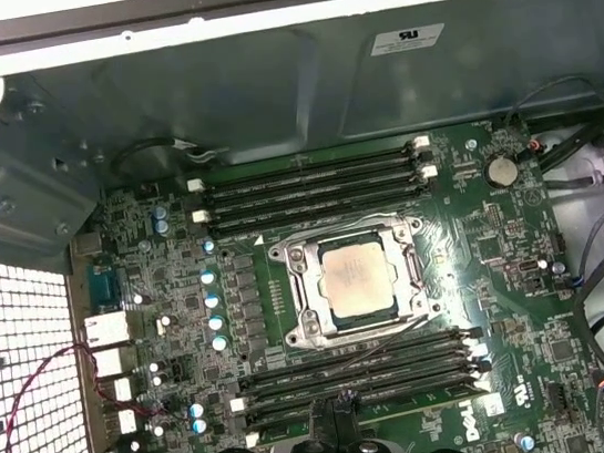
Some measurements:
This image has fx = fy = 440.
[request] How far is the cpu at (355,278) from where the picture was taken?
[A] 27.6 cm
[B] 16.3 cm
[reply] A
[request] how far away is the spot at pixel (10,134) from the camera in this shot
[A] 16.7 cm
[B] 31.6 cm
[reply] A
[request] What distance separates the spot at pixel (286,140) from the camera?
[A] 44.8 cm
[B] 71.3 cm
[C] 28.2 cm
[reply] C
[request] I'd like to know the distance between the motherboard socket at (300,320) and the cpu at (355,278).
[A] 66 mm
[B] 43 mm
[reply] B
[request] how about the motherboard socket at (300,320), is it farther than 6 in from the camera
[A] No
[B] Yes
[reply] B
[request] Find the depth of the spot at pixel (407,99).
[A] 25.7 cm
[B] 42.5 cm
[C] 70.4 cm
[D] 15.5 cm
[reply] A
